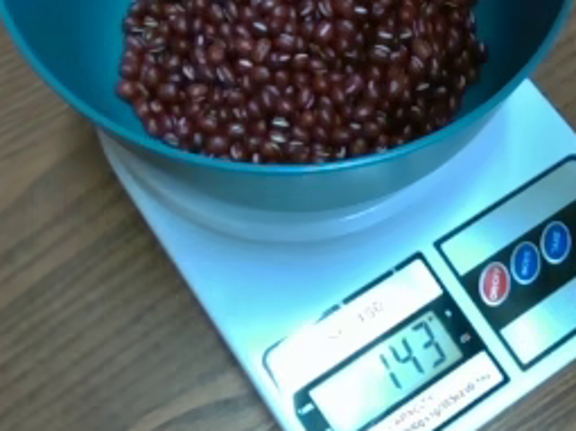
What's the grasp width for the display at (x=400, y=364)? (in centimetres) Somewhere near 2.1 cm.
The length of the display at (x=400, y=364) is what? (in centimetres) It measures roughly 5.1 cm.
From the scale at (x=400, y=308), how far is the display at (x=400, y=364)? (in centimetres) They're about 2.0 cm apart.
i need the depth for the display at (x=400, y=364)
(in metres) The display at (x=400, y=364) sits about 0.253 m away.
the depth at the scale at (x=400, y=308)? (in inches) Estimated at 10.1 in.
